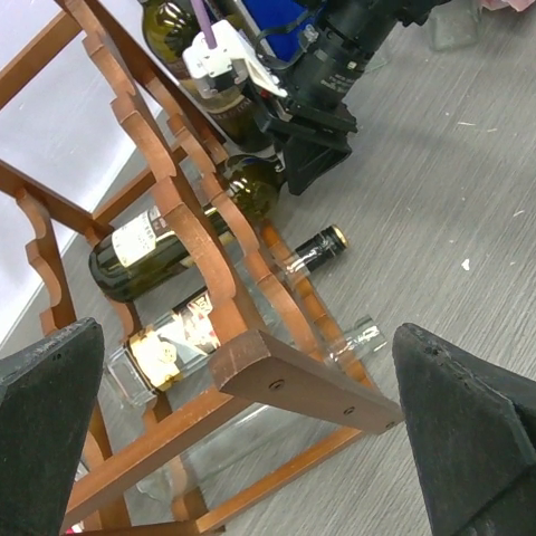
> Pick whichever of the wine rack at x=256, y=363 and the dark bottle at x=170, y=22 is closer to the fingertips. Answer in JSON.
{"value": "wine rack"}
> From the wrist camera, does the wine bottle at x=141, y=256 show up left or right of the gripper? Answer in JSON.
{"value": "left"}
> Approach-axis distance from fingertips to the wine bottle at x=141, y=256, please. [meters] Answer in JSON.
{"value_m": 0.24}
